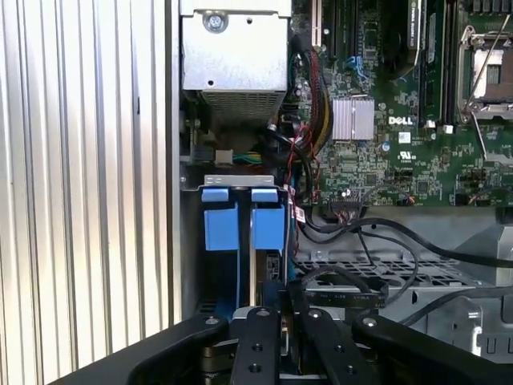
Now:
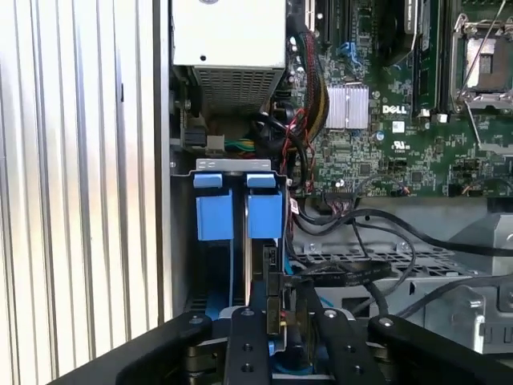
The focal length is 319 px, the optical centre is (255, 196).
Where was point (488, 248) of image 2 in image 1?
[492, 259]
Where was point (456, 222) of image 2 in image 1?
[464, 231]
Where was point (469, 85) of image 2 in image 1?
[476, 95]
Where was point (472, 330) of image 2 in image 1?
[470, 341]
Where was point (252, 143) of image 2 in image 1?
[259, 155]
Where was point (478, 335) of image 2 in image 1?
[475, 345]
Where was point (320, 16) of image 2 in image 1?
[326, 31]
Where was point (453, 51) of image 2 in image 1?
[459, 63]
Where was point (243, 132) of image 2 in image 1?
[252, 143]
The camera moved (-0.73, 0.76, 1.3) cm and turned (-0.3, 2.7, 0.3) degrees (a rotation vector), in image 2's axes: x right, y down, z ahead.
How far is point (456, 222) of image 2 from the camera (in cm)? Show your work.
Match in image 1: (464, 231)
Lens distortion: small
Without the rotation = (464, 231) rotated by (0.3, -2.7, -0.3) degrees = (443, 227)
Parallax in x = 443 - 456 = -13 px
Pixels from centre = 443 - 255 = 188 px
Depth = (focal length × move right - pixels from centre × move ahead) / parallax = (319 × (-0.73) - 188 × 1.3) / (-13) = (-232.87 - 244.4) / (-13) = -477.27 / (-13) = 36.7 cm
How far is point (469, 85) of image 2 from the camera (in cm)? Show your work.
Match in image 1: (476, 95)
Lens distortion: small
Without the rotation = (476, 95) rotated by (0.3, -2.7, -0.3) degrees = (454, 95)
Parallax in x = 454 - 469 = -15 px
Pixels from centre = 454 - 255 = 199 px
Depth = (focal length × move right - pixels from centre × move ahead) / parallax = (319 × (-0.73) - 199 × 1.3) / (-15) = (-232.87 - 258.7) / (-15) = -491.57 / (-15) = 32.8 cm
